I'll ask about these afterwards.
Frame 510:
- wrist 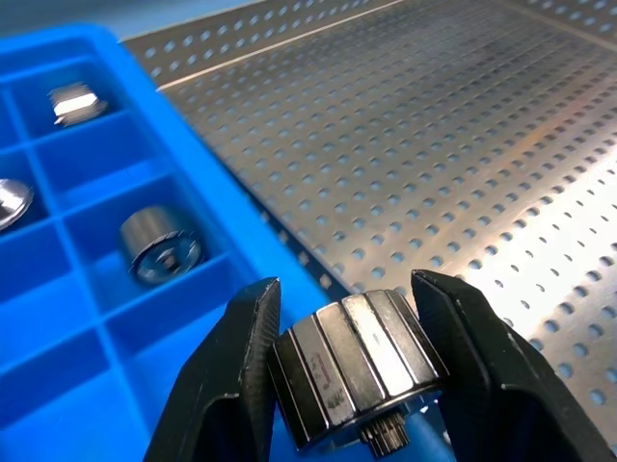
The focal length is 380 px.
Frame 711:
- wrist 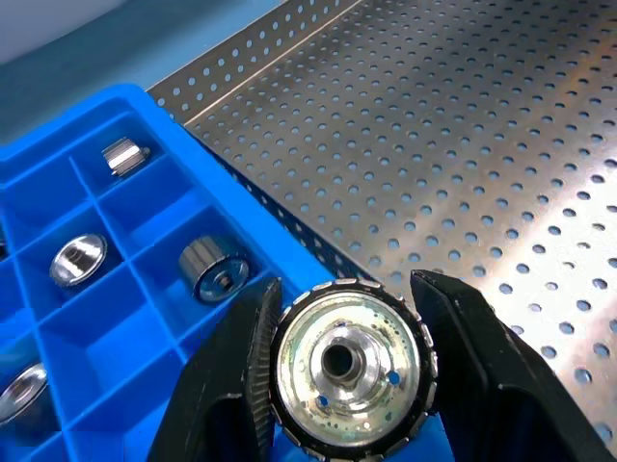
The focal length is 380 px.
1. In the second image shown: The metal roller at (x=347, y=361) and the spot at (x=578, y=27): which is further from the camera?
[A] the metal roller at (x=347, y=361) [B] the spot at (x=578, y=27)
B
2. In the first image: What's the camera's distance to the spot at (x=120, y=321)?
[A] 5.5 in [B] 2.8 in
A
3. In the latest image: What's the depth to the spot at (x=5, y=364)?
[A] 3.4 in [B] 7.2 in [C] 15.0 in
B
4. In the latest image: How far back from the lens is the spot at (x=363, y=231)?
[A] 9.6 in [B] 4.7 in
A
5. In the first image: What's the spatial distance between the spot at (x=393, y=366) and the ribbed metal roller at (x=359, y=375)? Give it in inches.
0.3 in.
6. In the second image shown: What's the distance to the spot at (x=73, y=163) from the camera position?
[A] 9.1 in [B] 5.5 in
A
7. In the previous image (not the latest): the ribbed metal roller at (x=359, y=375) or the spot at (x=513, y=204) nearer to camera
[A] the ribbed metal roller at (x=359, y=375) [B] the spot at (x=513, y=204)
A
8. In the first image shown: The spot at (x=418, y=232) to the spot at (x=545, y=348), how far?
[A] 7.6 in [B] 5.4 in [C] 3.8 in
C
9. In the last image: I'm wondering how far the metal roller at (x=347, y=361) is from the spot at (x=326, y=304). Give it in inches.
0.5 in.
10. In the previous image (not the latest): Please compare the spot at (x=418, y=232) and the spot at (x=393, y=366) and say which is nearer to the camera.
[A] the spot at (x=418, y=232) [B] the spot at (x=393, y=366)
B
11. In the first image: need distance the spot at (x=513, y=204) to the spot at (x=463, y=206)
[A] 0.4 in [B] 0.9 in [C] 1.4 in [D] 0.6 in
C
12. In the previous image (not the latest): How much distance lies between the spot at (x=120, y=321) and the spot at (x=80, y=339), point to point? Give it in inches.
0.5 in.
